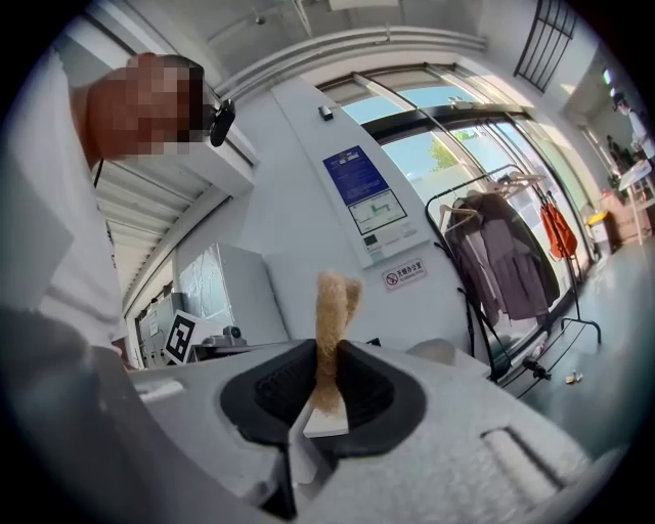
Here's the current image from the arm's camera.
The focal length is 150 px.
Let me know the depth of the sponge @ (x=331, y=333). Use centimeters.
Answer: ~8.2 cm
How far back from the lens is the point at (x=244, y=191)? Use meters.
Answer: ~1.254 m
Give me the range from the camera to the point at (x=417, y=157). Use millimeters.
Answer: ~1301 mm
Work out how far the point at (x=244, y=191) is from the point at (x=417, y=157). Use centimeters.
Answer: ~175.7 cm
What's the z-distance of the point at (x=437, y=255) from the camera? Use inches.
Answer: ~31.1 in
